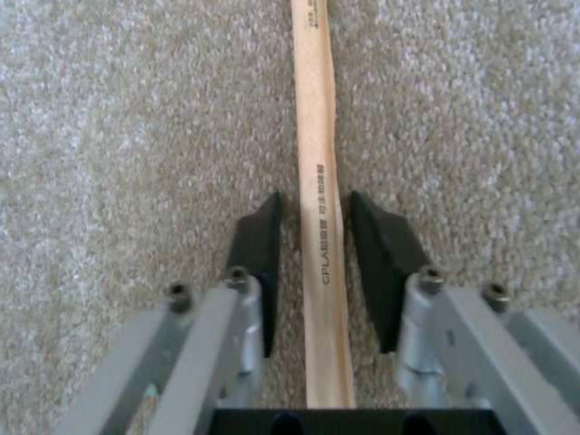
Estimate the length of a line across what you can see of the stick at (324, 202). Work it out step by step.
Real span ≈ 1.7 cm
Edges: (299, 204), (340, 202)
Apparent span = √((340 - 299)² + (204 - 202)²) = 41 px
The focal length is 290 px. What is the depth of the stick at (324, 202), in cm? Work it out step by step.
Distance from the camera = focal length · real span / apparent span = 290 · 1.7 / 41 = 12.0 cm
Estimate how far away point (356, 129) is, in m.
0.143
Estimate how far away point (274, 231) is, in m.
0.105
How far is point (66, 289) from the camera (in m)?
0.148
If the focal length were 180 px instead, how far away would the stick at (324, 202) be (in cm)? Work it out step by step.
Distance from the camera = focal length · real span / apparent span = 180 · 1.7 / 41 = 7.5 cm
